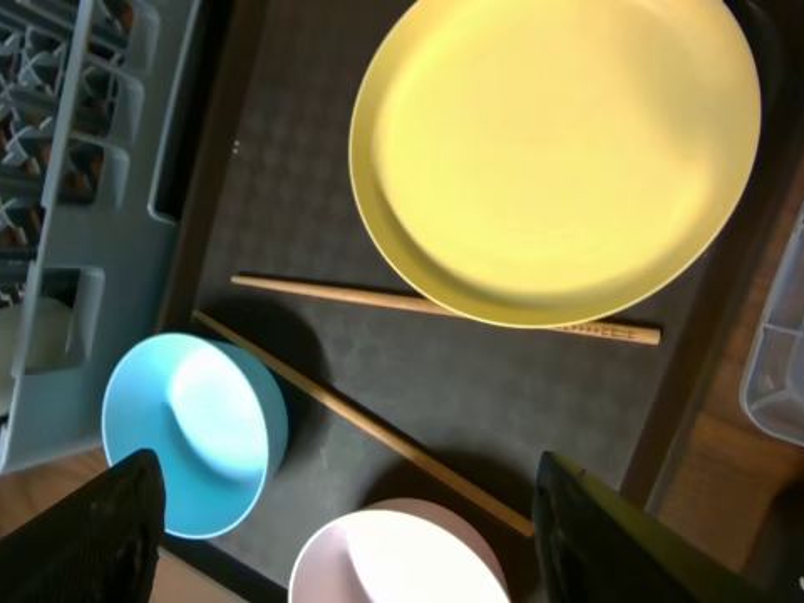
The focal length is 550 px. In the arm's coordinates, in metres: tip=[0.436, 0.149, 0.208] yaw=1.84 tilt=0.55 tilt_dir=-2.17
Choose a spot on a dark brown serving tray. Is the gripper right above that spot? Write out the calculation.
Dark brown serving tray: at (501, 394)
Where the gripper would land: (490, 358)
Offset right in the image ~ 0.005 m
Offset up in the image ~ -0.018 m
Image right, in the arm's axes = (cos(yaw), sin(yaw)) = (cos(1.84), sin(1.84)) = (-0.266, 0.964)
Image up, in the arm's axes = (-sin(yaw), cos(yaw)) = (-0.964, -0.266)
Move = offset right * image right + offset up * image up = 0.005 * (-0.266, 0.964) + (-0.018) * (-0.964, -0.266) = (0.016, 0.010) m
New position = tip + move = (0.436, 0.149) + (0.016, 0.010) = (0.452, 0.159) m
Length of the move = sqrt(0.016**2 + 0.010**2) = 0.019 m
Lined up (within 0.02 m)? 0.019 < 0.02, so yes
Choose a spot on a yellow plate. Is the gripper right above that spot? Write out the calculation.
Yellow plate: at (556, 124)
Where the gripper would land: (490, 358)
Offset right in the image ~ 0.032 m
Offset up in the image ~ 0.120 m
Image right, in the arm's axes = (cos(yaw), sin(yaw)) = (cos(1.84), sin(1.84)) = (-0.266, 0.964)
Image up, in the arm's axes = (-sin(yaw), cos(yaw)) = (-0.964, -0.266)
Move = offset right * image right + offset up * image up = 0.032 * (-0.266, 0.964) + 0.120 * (-0.964, -0.266) = (-0.124, -0.001) m
New position = tip + move = (0.436, 0.149) + (-0.124, -0.001) = (0.312, 0.148) m
Length of the move = sqrt((-0.124)**2 + (-0.001)**2) = 0.124 m
Lined up (within 0.02 m)? 0.124 >= 0.02, so no
